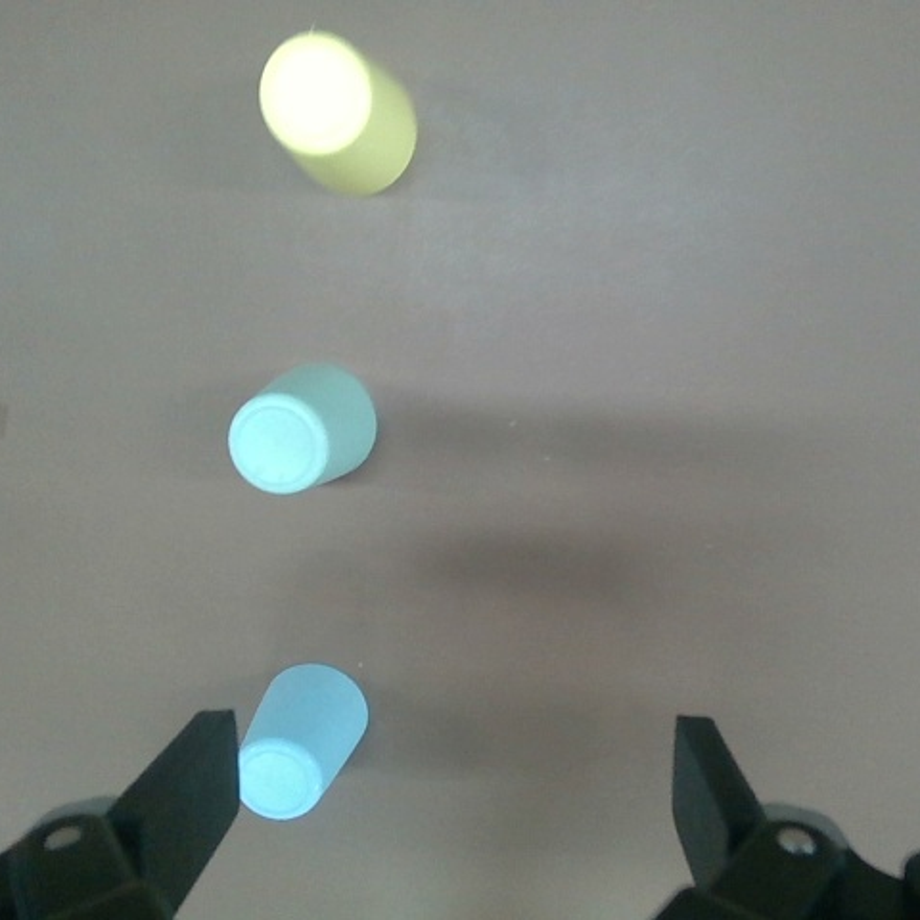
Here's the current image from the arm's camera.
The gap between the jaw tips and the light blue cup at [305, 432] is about 26.7 cm.
